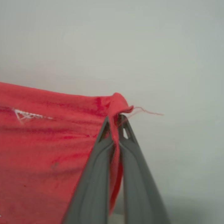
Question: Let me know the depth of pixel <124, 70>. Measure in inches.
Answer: Around 10.3 inches.

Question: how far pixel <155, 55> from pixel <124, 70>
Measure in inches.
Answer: Roughly 2.3 inches in a straight line.

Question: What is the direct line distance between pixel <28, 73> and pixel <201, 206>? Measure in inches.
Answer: Around 22.5 inches, point to point.

